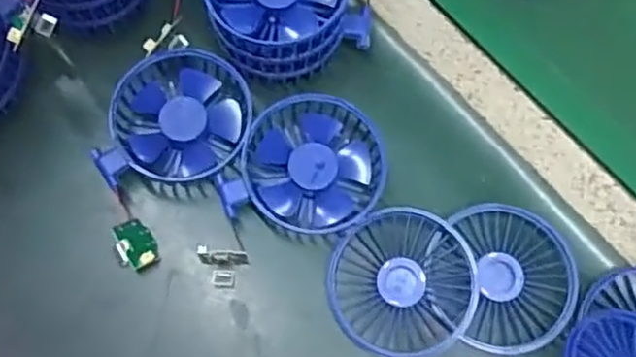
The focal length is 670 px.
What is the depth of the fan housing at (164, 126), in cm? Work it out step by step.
Endpoints: (108, 117), (252, 117)
True size ~ 9.6 cm
Apparent size = 252 - 108 = 144 px
Distance from the camera = focal length * true size / apparent size = 670 * 9.6 / 144 = 44.7 cm
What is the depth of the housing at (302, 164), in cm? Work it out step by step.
Endpoints: (218, 180), (385, 179)
True size ~ 10.8 cm
Apparent size = sqrt((385 - 218)**2 + (180 - 179)**2) = 167 px
Distance from the camera = focal length * true size / apparent size = 670 * 10.8 / 167 = 43.3 cm
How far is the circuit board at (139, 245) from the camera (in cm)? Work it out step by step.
Endpoints: (124, 221), (146, 269)
True size ~ 3.4 cm
Apparent size = sqrt((146 - 124)**2 + (269 - 221)**2) = 53 px
Distance from the camera = focal length * true size / apparent size = 670 * 3.4 / 53 = 43.0 cm
